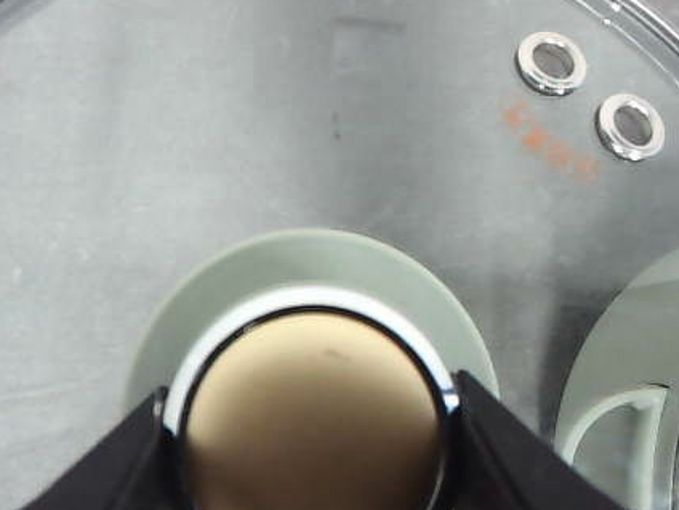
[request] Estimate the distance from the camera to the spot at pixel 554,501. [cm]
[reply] Maybe 8.9 centimeters.
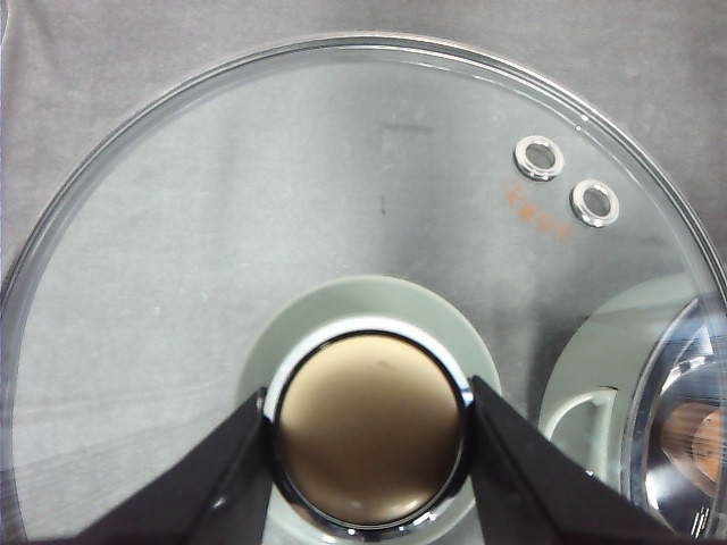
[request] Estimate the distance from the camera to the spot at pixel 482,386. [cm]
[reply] Maybe 12.0 centimeters.
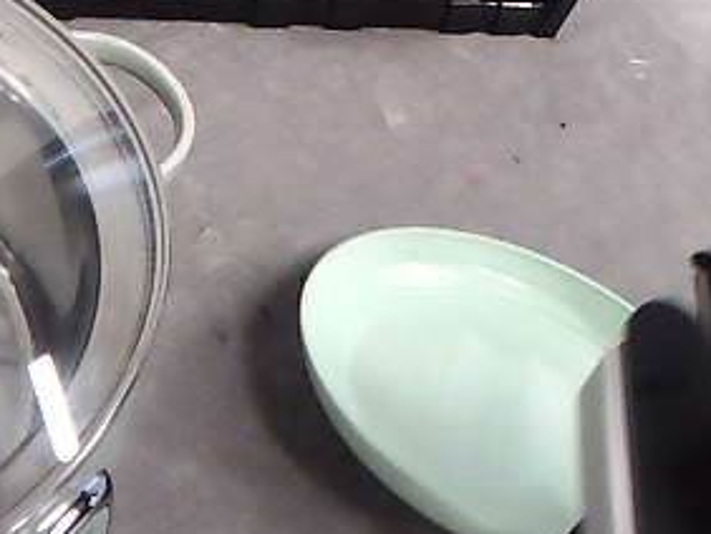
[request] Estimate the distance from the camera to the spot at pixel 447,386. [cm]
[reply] Maybe 53.9 centimeters.
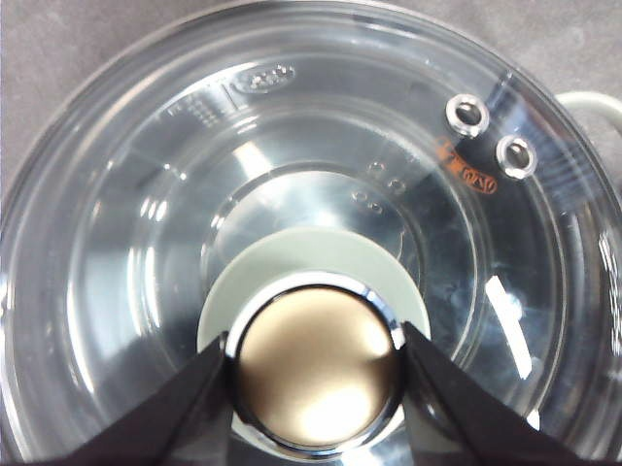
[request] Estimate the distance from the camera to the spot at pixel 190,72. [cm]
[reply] Maybe 16.7 centimeters.
